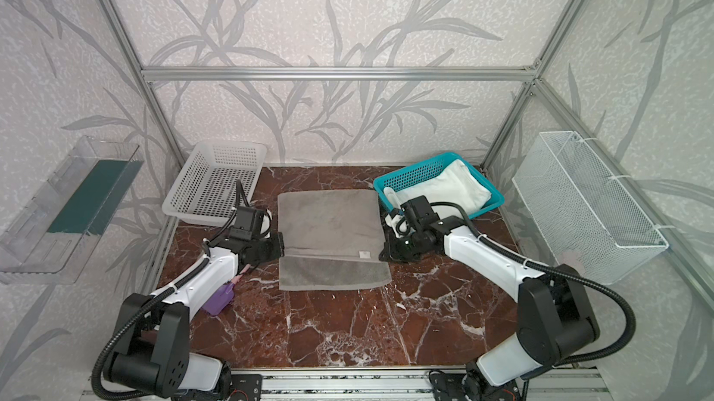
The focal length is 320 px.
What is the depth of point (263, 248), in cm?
77.4
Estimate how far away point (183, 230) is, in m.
1.060
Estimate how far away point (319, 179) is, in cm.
121.0
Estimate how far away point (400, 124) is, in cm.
115.6
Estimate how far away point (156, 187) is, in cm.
110.9
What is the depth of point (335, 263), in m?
0.970
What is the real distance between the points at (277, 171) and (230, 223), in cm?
54.7
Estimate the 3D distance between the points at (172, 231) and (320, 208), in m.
0.514
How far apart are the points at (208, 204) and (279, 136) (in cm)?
35.7
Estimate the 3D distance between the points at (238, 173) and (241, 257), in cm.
62.8
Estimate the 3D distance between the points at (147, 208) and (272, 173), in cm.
44.7
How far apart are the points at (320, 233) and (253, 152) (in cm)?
41.0
